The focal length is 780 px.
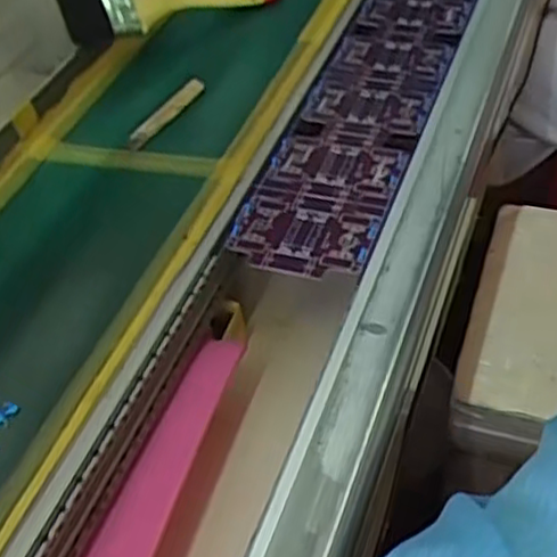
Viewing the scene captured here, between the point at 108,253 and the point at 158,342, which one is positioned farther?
the point at 108,253

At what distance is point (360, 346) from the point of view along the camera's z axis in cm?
50.2

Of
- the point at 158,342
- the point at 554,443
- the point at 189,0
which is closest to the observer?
the point at 554,443

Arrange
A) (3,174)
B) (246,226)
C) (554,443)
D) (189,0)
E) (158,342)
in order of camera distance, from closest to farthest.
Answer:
1. (554,443)
2. (158,342)
3. (246,226)
4. (3,174)
5. (189,0)

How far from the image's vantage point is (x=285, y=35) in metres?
0.994

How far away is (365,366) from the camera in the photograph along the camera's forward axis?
490mm

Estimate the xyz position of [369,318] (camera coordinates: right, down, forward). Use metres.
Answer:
(0.061, 0.027, 0.520)

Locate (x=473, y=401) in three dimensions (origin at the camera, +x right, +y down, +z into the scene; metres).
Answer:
(0.185, 0.117, 0.735)

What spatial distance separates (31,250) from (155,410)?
304 millimetres

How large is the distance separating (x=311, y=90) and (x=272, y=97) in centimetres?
5.6

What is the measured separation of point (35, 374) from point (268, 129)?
0.362m

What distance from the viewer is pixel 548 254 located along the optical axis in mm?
860

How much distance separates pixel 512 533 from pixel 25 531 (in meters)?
0.268

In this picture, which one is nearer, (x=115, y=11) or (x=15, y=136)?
(x=15, y=136)

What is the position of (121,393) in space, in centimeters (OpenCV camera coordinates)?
(-10.2, 7.5, 50.9)

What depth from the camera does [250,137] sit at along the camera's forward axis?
0.696 m

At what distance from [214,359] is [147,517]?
131 millimetres

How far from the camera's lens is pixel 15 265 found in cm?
77.8

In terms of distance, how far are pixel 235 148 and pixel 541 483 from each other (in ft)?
1.383

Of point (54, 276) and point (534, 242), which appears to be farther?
point (534, 242)

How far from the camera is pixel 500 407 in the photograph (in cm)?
72.5

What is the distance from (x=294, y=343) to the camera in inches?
25.26

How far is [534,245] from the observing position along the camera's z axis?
86.5 centimetres
